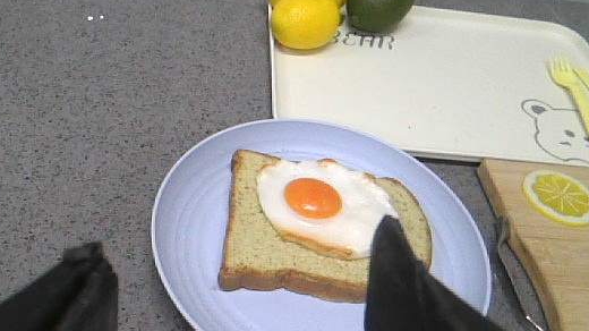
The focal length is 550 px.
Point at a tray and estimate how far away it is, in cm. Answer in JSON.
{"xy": [453, 86], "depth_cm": 57.2}
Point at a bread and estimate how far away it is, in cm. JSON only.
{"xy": [259, 260], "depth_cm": 35.2}
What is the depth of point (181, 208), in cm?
39.0
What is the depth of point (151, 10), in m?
0.611
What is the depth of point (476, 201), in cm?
45.3
